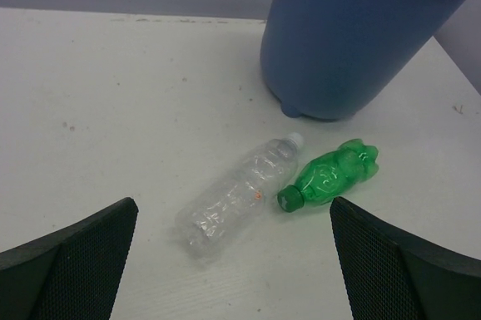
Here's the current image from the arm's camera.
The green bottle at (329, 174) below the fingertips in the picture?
no
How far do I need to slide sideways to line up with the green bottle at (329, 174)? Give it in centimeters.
right by 11 centimeters
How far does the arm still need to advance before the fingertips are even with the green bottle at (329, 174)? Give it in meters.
0.19 meters
